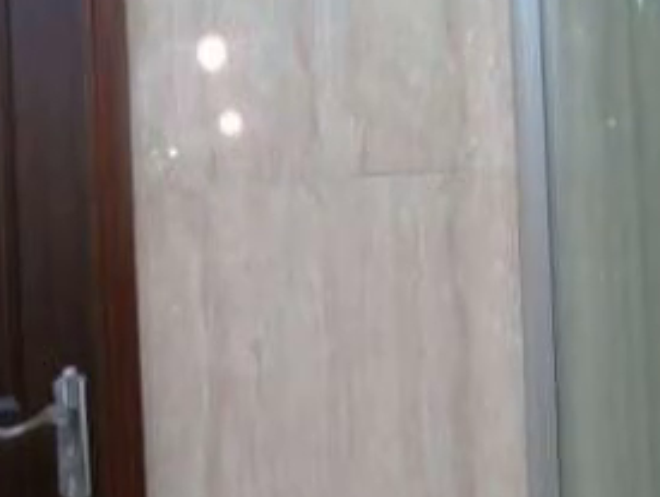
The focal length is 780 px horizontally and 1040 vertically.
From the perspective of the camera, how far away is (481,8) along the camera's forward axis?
112.1cm

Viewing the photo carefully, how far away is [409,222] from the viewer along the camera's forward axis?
3.584 feet

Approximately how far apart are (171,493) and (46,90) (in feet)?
1.604

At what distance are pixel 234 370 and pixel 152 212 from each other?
197 millimetres

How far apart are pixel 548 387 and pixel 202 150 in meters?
0.531

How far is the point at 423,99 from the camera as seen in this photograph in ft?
3.627

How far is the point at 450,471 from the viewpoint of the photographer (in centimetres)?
107.5

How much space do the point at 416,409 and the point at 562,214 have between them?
278mm

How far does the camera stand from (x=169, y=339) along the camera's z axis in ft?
3.428

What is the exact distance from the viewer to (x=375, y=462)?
3.491 feet

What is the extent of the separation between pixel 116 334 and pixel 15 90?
0.343 m

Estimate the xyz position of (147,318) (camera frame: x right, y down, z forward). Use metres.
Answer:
(-0.248, 0.072, 1.044)

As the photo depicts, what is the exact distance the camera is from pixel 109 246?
1032 millimetres

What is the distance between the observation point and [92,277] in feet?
3.405

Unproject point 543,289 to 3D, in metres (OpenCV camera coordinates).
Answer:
(0.290, 0.045, 1.077)

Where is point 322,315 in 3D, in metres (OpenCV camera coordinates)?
(-0.010, 0.072, 1.070)

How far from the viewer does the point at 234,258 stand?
1.063 m

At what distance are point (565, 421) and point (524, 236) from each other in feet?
0.649
